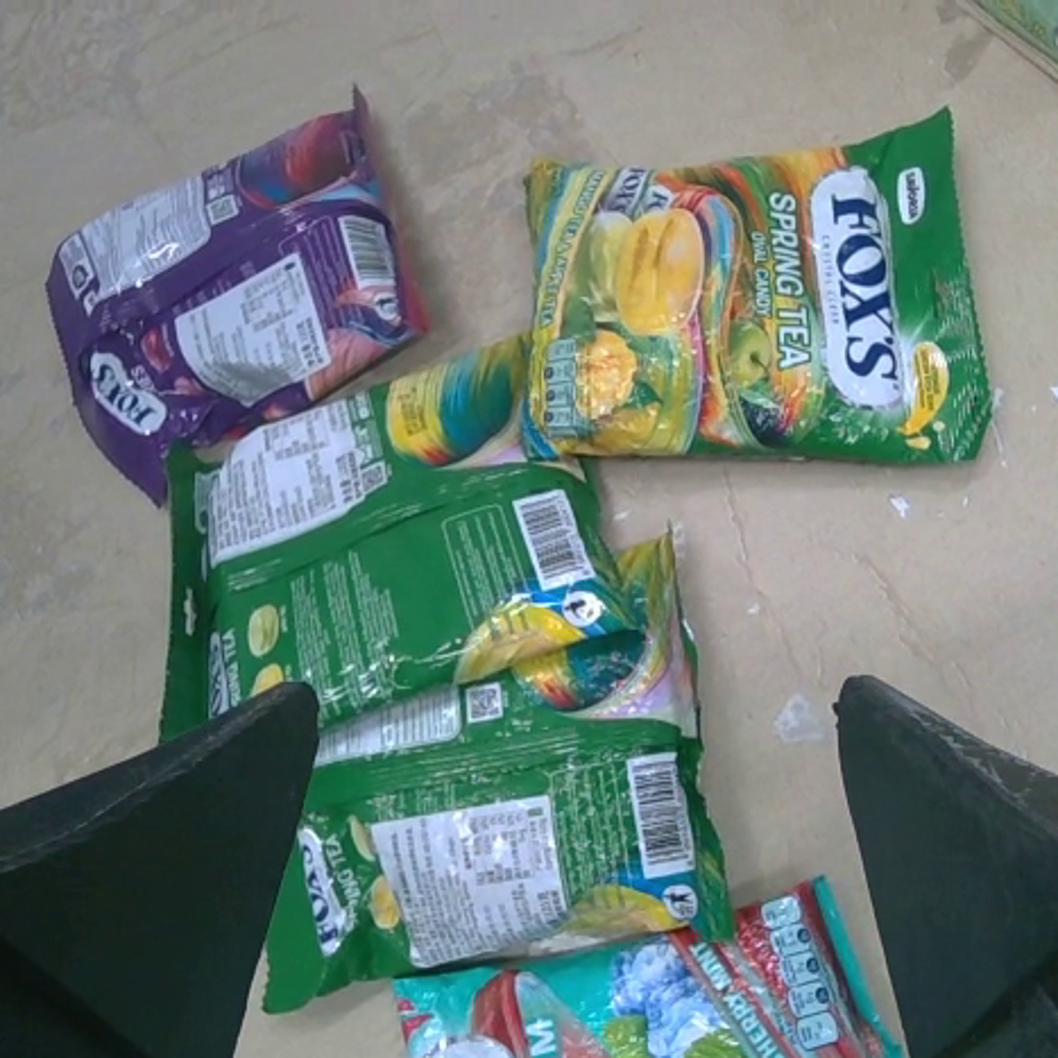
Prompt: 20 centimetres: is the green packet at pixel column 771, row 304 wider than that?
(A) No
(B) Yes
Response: A

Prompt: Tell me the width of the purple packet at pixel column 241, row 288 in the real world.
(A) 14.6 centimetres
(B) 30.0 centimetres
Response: A

